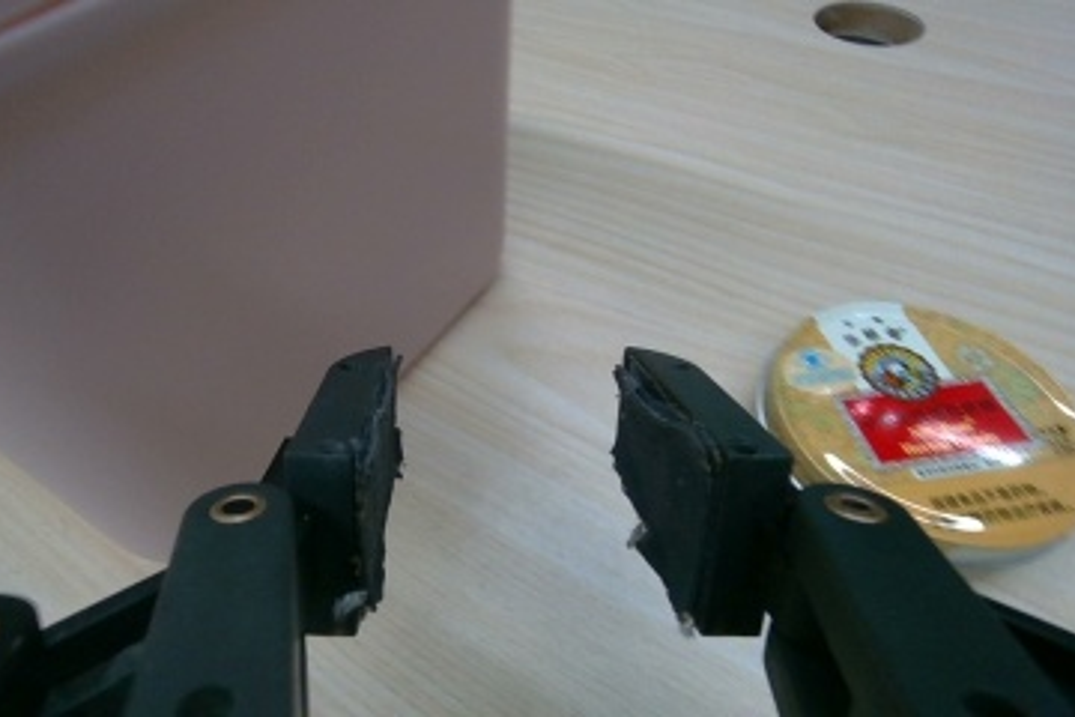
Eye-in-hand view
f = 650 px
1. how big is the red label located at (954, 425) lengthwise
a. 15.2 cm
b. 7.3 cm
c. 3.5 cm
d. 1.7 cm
c.
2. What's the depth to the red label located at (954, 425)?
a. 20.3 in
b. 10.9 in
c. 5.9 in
c.
